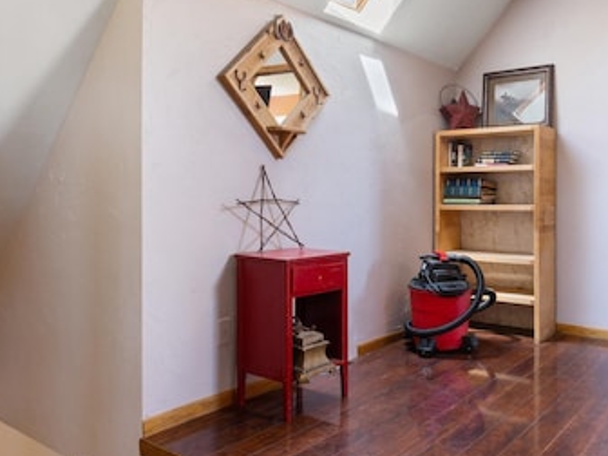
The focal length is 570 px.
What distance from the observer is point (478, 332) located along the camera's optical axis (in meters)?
4.06

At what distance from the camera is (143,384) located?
8.42 feet

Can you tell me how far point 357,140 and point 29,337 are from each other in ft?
6.74

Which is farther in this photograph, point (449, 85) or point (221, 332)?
point (449, 85)

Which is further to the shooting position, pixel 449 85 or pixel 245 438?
pixel 449 85

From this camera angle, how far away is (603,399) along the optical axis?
2.60 metres

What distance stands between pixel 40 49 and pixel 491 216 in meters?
3.06

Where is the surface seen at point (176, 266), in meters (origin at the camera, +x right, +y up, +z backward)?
(-0.53, -0.16, -2.65)

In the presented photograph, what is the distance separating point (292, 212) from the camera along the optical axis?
124 inches

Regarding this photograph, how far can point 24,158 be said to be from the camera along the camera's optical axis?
120 inches

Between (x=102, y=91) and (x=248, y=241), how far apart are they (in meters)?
0.95

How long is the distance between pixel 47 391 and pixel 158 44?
71.6 inches

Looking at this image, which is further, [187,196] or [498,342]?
[498,342]

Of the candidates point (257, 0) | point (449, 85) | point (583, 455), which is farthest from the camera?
point (449, 85)

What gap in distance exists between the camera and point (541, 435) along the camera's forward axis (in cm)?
226

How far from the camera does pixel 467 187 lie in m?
4.06

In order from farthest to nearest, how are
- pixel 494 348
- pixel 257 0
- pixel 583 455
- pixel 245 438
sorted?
pixel 494 348 > pixel 257 0 > pixel 245 438 > pixel 583 455

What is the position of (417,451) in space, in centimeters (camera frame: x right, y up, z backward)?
(44, -86, -221)

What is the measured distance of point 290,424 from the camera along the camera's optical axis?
2575 millimetres

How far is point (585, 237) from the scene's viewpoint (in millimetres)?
3748

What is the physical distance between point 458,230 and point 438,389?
1799 millimetres

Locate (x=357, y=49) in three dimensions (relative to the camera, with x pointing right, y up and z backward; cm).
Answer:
(34, 112, -356)

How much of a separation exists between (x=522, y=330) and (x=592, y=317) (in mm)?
506
